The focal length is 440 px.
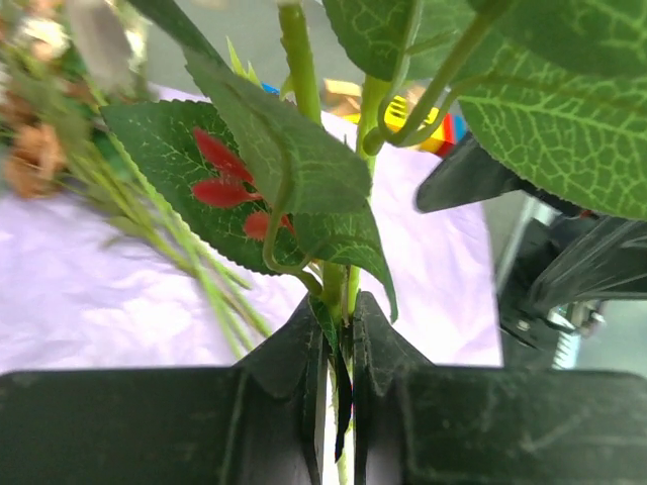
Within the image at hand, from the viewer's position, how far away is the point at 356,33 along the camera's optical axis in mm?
79

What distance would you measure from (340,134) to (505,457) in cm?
55.9

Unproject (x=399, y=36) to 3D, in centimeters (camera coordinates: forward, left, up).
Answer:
(7.7, -1.4, 3.6)

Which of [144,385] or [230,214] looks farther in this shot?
[230,214]

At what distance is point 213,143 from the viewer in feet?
0.346

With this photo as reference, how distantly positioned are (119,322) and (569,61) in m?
0.414

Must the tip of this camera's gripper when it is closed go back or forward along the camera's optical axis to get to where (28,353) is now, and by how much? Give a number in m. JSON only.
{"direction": "forward", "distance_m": 0.210}

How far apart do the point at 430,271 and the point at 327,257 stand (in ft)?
1.427

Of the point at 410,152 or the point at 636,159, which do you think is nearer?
the point at 636,159

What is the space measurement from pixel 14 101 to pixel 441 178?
428 mm

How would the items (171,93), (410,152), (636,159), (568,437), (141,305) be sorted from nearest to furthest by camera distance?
(568,437), (636,159), (141,305), (171,93), (410,152)

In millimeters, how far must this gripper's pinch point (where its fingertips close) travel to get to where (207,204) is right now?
59

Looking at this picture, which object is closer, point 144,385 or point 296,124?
point 144,385

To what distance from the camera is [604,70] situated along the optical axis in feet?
0.194

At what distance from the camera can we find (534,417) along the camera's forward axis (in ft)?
0.101

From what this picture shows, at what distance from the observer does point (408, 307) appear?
491 mm

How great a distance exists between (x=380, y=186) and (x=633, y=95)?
0.498 metres

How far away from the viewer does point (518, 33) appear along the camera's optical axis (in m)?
0.063

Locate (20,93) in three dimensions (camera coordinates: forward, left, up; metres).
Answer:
(0.424, 0.286, 0.141)

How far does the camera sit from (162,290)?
0.428 metres

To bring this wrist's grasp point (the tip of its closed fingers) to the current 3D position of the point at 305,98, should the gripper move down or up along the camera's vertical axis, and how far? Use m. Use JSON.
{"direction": "up", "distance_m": 0.048}

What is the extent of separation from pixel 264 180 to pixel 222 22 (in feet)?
2.197

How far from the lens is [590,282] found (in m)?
0.164

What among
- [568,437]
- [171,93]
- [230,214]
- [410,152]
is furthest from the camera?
[410,152]

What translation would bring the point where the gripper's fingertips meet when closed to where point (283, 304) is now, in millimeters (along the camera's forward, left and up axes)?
(309, 45, -46)

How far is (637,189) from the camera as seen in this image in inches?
2.77

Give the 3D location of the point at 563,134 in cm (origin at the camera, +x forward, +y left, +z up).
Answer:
(7.4, -4.2, 1.9)
